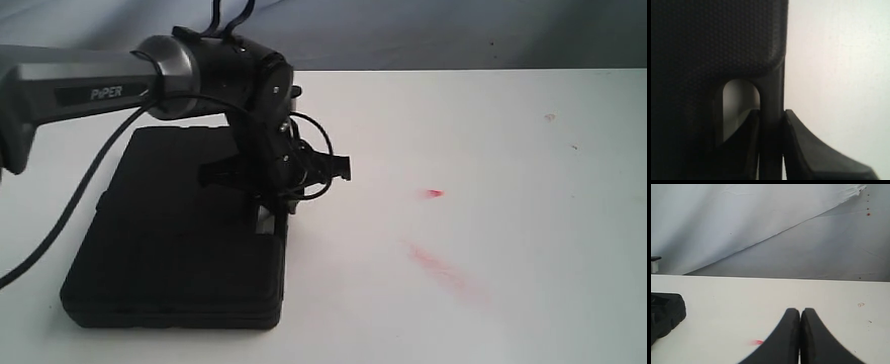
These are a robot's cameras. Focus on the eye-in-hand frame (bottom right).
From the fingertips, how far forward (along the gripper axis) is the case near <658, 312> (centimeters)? 30
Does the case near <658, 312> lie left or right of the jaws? left
